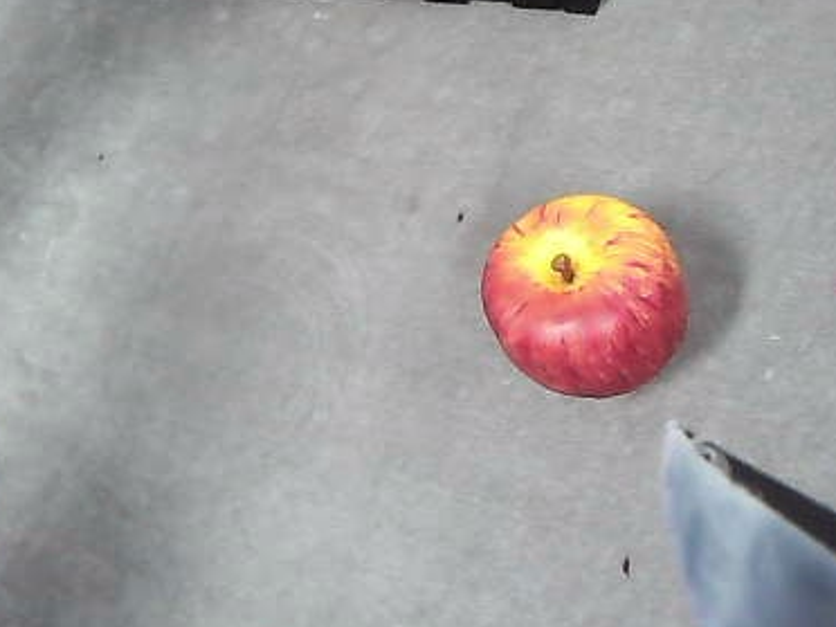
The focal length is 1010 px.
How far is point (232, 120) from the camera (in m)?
0.536
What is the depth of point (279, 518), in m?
0.423
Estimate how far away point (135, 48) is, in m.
0.590
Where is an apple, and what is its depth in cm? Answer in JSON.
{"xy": [583, 295], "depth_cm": 35.0}
